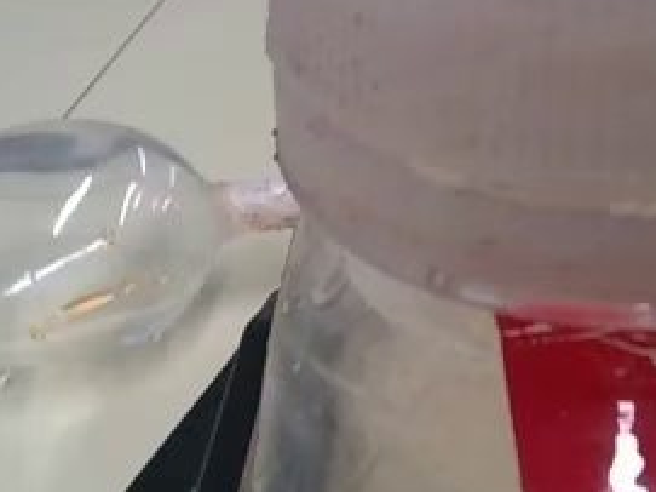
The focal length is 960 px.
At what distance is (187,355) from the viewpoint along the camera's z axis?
11.25 inches

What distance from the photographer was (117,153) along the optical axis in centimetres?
27.2

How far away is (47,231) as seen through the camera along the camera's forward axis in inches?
10.57

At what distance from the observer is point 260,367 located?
0.073 meters

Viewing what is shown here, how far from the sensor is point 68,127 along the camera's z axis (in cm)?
28.0

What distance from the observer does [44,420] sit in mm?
273

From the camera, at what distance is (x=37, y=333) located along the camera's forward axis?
271 mm
